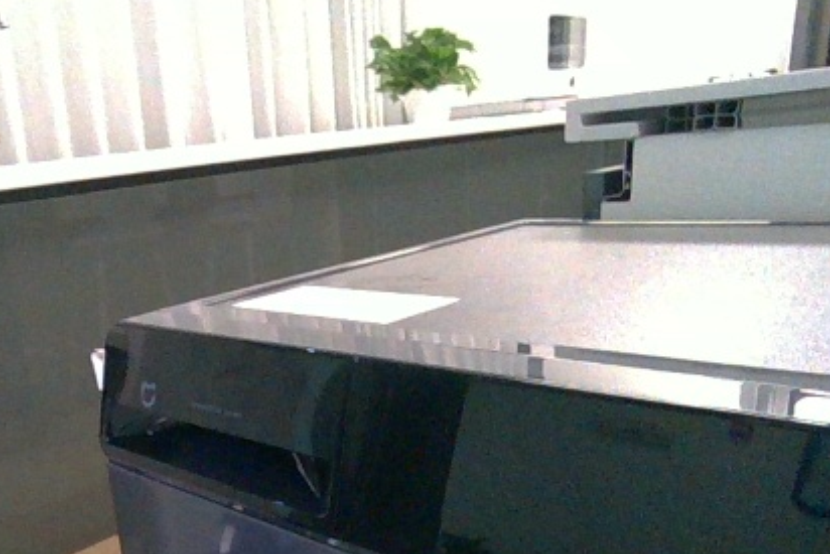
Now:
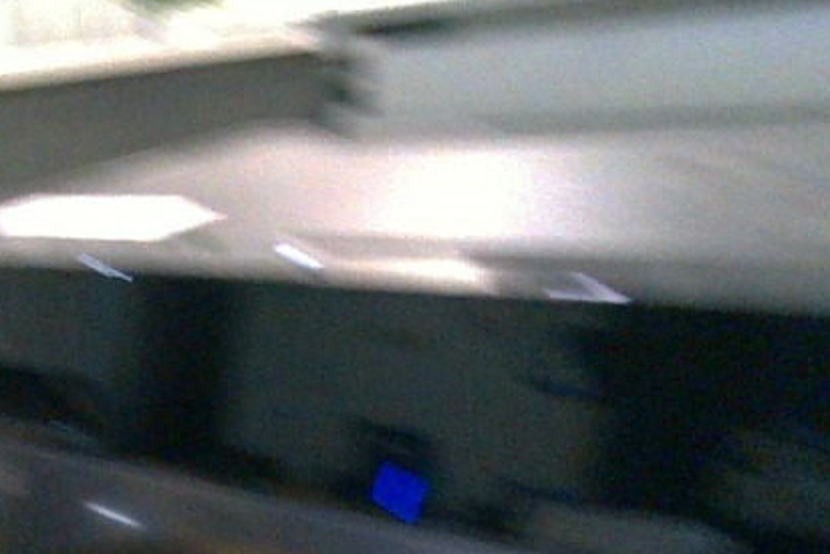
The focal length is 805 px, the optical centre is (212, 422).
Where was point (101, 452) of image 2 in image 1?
[315, 527]
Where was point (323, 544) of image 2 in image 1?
out of view
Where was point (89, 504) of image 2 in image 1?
out of view
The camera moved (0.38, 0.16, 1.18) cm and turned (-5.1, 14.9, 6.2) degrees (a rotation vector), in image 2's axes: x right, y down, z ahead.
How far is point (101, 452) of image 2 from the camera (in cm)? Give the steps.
Match in image 1: (315, 527)
Lens distortion: small
Without the rotation = (315, 527) rotated by (5.1, -14.9, -6.2) degrees = (112, 454)
Shift in x = 112 - 101 = 11 px
Pixels from centre = 112 - 212 = -100 px
Depth = (focal length · move right - pixels from centre · move ahead) / shift = (805 · 0.38 - (-100) · 1.18) / 11 = (305.9 - (-118)) / 11 = 423.9 / 11 = 38.5 cm
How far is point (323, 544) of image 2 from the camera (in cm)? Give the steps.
Match in image 1: out of view, so can't triangulate
Depth by eye ≈ 33.8 cm
